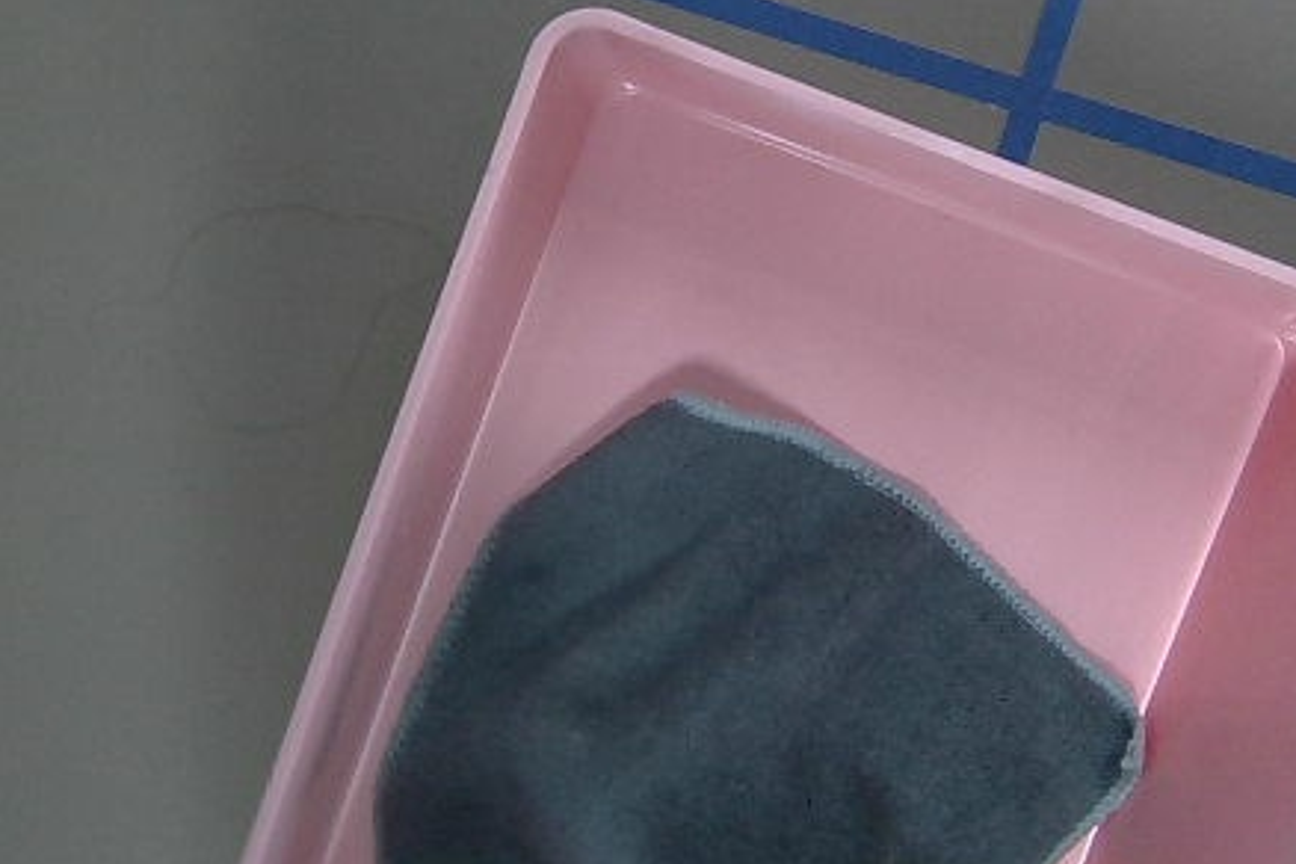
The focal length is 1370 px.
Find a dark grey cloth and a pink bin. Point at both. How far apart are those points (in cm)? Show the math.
Dark grey cloth: at (744, 735), depth ≈ 39.5 cm
Pink bin: at (1235, 463), depth ≈ 41.5 cm
Gap in the image plane ≈ 16.8 cm
Depth gap = 41.5 - 39.5 = 2.0 cm
Straight-line distance = sqrt(gap in the image plane^2 + depth gap^2) = sqrt(16.8^2 + 2.0^2) = 16.9 cm
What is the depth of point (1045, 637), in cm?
41.7
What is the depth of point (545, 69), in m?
0.303
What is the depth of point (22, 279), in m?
0.405
